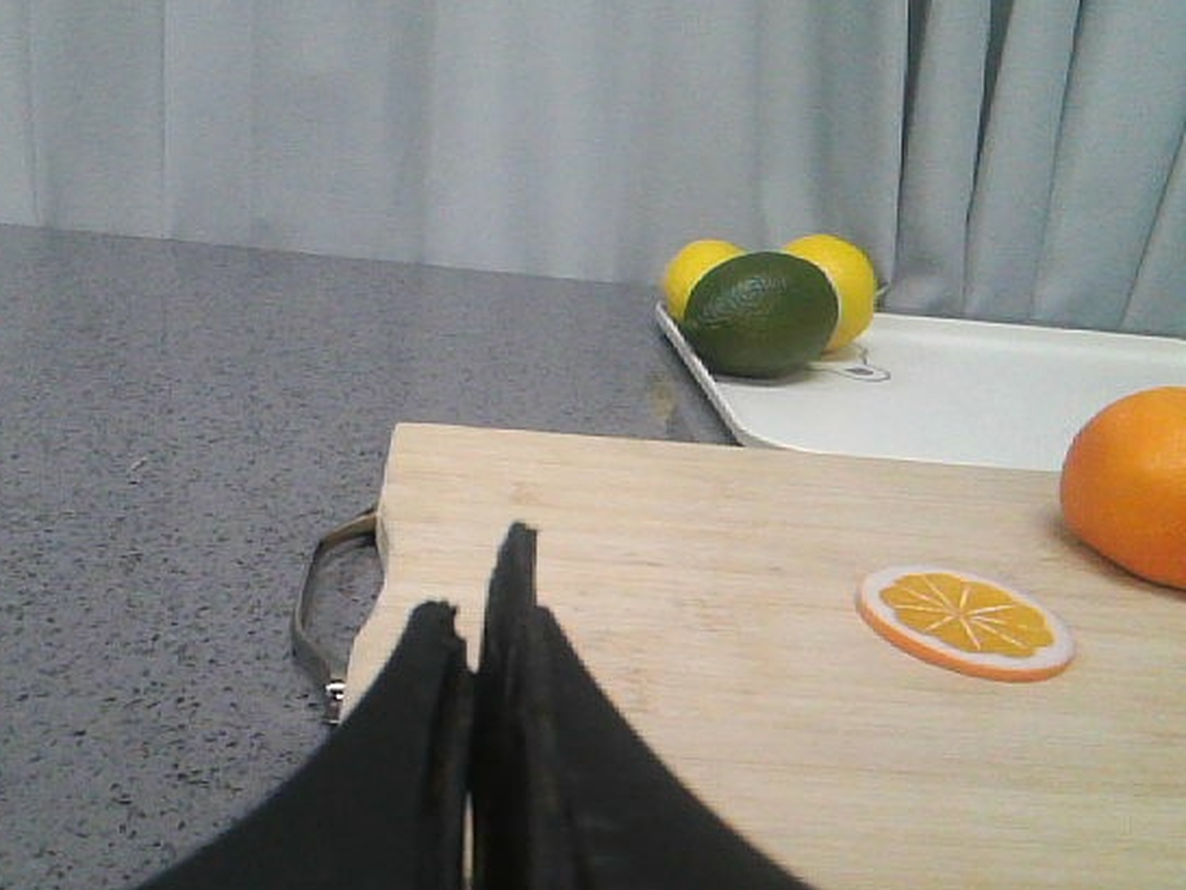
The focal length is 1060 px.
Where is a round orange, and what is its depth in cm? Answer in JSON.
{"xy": [1132, 489], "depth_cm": 33.8}
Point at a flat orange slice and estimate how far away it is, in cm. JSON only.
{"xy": [967, 624], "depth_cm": 30.2}
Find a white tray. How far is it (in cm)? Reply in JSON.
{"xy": [969, 389], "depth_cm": 58.7}
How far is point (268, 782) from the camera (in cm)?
24.0
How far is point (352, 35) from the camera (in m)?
0.713
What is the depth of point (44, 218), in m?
0.753
